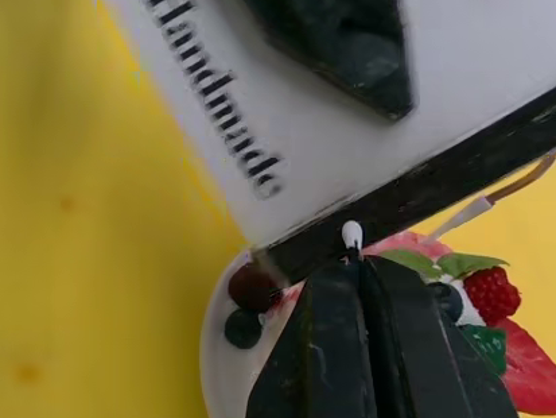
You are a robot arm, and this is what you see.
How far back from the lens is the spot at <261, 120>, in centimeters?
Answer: Roughly 10.9 centimeters from the viewpoint.
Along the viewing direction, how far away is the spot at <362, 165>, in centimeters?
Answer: The depth is 10.5 centimeters.
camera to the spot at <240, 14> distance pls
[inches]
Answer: It's roughly 4.3 inches from the lens.
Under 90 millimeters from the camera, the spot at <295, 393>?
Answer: Yes.
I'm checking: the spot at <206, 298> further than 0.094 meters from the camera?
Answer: Yes.
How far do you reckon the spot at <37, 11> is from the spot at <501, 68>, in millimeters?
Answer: My estimate is 189 millimeters.
